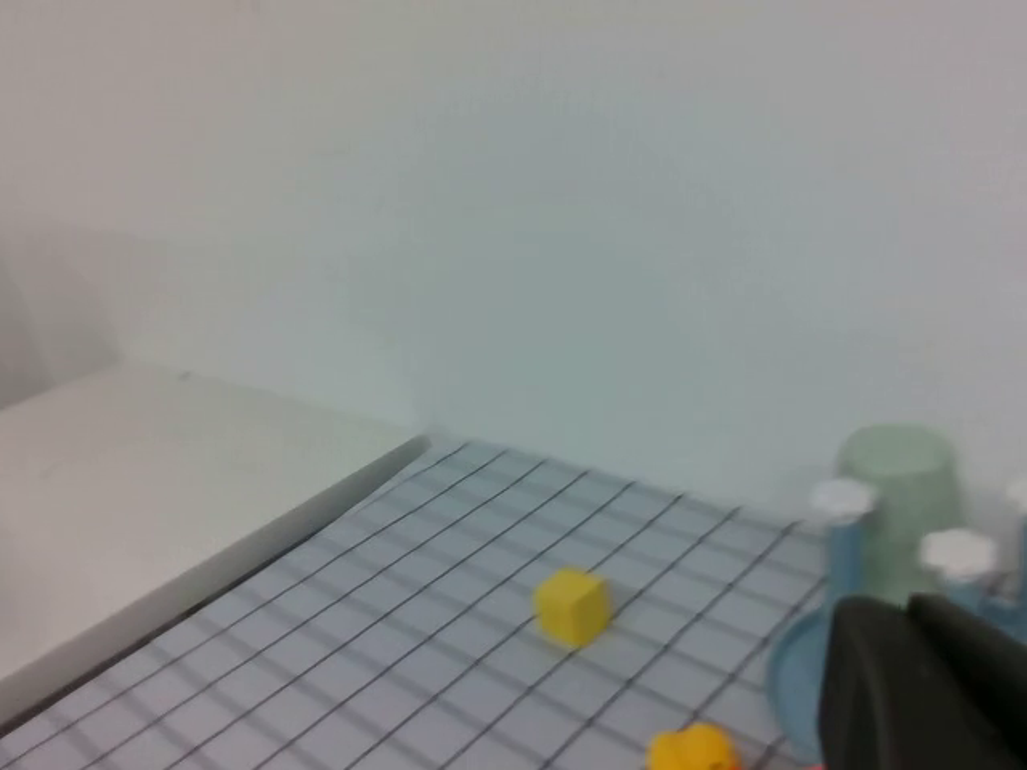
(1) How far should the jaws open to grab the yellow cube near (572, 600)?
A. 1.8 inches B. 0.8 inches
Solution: A. 1.8 inches
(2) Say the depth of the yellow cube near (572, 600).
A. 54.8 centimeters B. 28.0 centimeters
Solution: A. 54.8 centimeters
